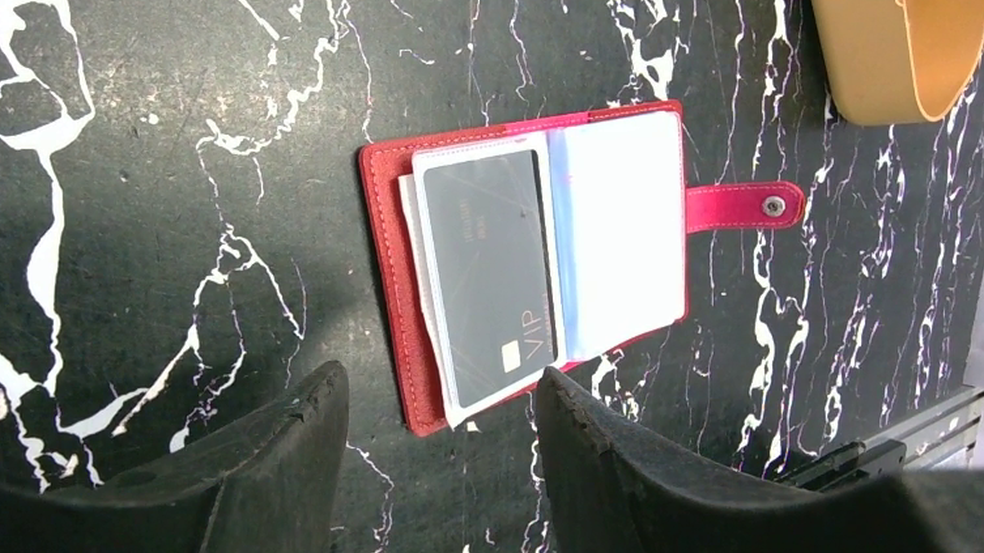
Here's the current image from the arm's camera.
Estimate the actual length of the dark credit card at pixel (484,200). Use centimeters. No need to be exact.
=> 8 cm.
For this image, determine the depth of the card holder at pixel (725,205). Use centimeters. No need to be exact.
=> 26 cm.
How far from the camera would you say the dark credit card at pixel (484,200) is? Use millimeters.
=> 197 mm.
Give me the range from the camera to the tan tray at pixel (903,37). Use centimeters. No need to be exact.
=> 27 cm.
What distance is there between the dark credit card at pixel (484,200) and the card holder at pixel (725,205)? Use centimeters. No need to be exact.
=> 14 cm.
